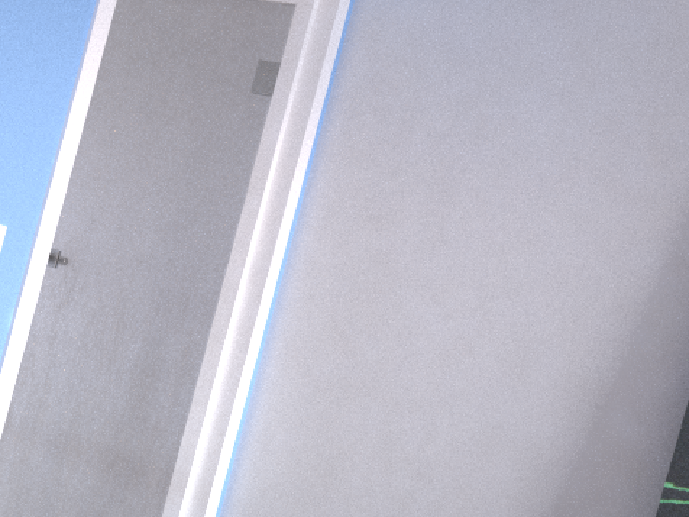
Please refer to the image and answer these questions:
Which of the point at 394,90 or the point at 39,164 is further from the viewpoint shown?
the point at 394,90

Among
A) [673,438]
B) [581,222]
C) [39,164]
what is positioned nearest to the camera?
[39,164]

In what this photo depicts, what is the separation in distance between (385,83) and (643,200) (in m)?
0.87

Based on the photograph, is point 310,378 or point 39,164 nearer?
point 39,164

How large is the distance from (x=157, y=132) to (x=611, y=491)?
1.77m

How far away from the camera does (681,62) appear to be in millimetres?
3401

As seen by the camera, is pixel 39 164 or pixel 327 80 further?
pixel 327 80

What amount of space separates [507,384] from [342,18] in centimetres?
122

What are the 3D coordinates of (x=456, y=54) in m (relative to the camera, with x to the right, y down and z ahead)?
(0.32, -0.58, 3.72)

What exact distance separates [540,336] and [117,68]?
1653 millimetres

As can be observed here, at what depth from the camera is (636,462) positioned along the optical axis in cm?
326

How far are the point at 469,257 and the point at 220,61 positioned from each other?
1023 mm

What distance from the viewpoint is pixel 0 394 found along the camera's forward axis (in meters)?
2.93

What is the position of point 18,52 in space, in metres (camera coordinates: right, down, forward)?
(-0.72, -0.45, 2.80)

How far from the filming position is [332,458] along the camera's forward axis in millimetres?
3678

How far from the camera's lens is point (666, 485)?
3.08m

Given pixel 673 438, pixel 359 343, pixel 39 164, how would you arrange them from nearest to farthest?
pixel 39 164
pixel 673 438
pixel 359 343

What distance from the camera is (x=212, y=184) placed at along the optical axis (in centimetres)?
391

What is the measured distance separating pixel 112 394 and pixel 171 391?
22cm

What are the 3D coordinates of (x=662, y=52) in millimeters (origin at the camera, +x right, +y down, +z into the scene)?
(829, -537, 3431)

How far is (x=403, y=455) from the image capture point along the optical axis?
3571mm

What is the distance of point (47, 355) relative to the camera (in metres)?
4.07

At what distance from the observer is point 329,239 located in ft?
12.5
